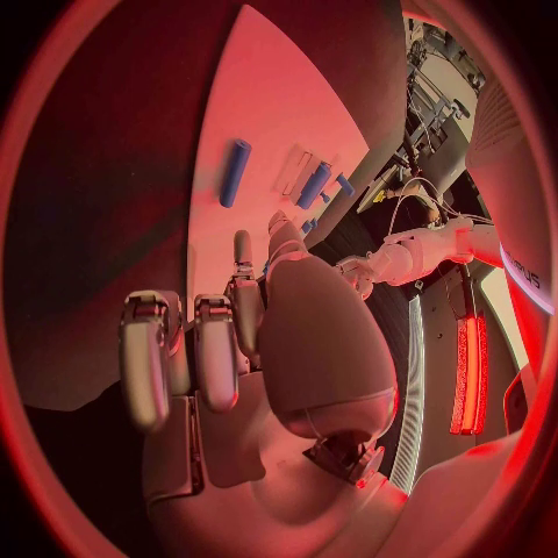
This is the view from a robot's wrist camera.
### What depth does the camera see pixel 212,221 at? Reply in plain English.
155 mm from the camera.

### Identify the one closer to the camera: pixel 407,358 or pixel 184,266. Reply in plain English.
Should be pixel 184,266.

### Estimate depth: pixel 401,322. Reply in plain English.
Depth: 1939 mm.

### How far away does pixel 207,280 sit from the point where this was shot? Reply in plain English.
Depth: 241 mm.

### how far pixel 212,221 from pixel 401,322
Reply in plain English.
Just about 2786 mm.

